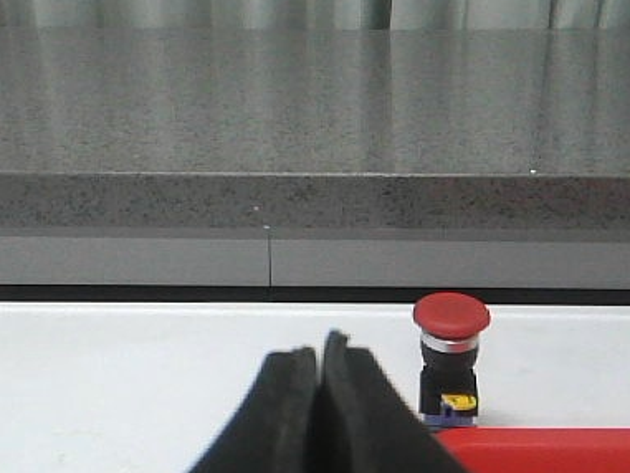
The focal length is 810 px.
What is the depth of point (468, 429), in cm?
38.6
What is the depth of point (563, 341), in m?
0.523
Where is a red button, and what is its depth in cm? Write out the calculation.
Pixel: (450, 316)
Edge pixels: (414, 315), (488, 315)
Size in pixels = 488 - 414 = 74 px
Physical size ≈ 3.7 cm
Distance = focal length · physical size / size in pixels = 810 · 3.7 / 74 = 40.5 cm
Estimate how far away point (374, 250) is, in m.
0.569
